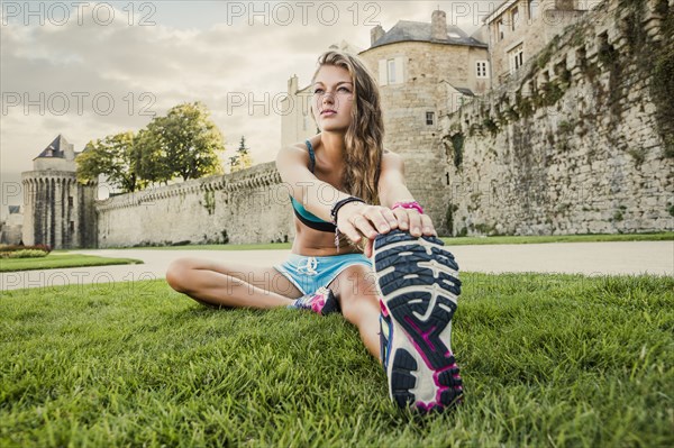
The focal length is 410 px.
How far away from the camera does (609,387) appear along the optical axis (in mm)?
1165

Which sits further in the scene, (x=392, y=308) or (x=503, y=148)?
(x=503, y=148)

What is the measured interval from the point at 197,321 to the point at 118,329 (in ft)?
1.37

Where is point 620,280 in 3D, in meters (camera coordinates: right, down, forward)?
(1.88, 0.37, 2.73)

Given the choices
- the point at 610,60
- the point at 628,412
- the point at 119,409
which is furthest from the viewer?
the point at 610,60

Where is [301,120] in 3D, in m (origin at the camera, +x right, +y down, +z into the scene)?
(-3.43, -10.03, 40.09)

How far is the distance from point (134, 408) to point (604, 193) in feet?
43.2

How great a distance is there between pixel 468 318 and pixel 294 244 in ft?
4.25

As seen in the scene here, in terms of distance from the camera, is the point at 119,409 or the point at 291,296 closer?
the point at 119,409

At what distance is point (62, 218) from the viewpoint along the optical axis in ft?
140

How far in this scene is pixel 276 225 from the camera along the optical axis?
26.1 metres

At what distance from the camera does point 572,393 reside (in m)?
1.15

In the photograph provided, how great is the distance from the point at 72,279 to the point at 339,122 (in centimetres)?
573

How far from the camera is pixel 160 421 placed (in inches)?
42.9

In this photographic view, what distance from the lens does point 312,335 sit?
6.46 feet

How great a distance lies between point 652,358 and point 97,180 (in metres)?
50.1

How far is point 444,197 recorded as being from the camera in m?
23.6

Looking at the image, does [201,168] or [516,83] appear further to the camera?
[201,168]

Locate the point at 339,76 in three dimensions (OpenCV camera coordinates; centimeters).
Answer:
(2, -82, 231)

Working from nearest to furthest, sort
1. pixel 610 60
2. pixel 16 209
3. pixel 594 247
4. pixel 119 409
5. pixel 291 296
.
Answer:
pixel 119 409
pixel 291 296
pixel 594 247
pixel 610 60
pixel 16 209

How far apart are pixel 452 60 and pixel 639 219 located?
17.7m

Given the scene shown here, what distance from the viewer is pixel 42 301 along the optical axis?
11.8ft

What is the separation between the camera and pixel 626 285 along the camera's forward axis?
256 centimetres
